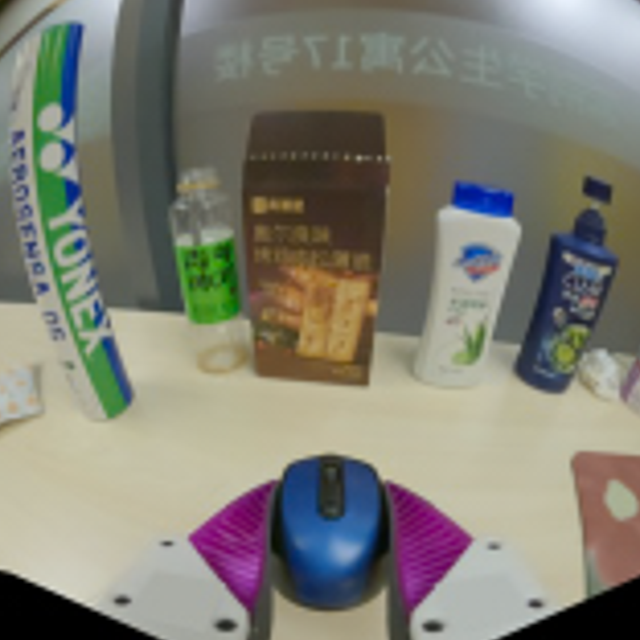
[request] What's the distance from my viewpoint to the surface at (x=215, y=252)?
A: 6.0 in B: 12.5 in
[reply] B: 12.5 in
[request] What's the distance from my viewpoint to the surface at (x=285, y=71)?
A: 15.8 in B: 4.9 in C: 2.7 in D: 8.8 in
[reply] A: 15.8 in
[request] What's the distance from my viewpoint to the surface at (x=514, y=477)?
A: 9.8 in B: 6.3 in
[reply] A: 9.8 in
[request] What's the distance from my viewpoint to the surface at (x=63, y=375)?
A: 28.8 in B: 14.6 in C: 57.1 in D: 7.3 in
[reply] B: 14.6 in
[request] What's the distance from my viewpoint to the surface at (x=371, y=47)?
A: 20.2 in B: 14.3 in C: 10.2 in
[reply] B: 14.3 in
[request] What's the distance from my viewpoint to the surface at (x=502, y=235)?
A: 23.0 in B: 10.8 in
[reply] B: 10.8 in
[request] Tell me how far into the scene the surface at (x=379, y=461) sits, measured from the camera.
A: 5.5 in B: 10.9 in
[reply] B: 10.9 in
